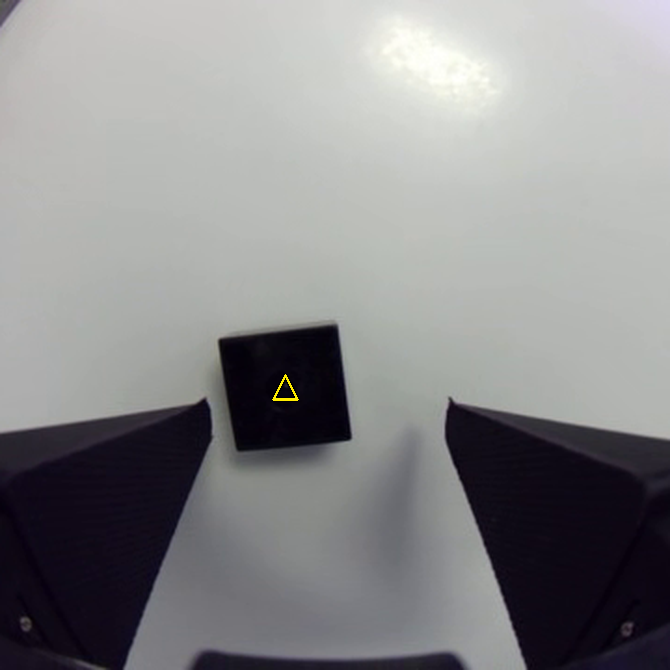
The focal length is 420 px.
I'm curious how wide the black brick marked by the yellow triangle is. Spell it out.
Three centimetres
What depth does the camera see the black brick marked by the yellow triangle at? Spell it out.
Eleven centimetres
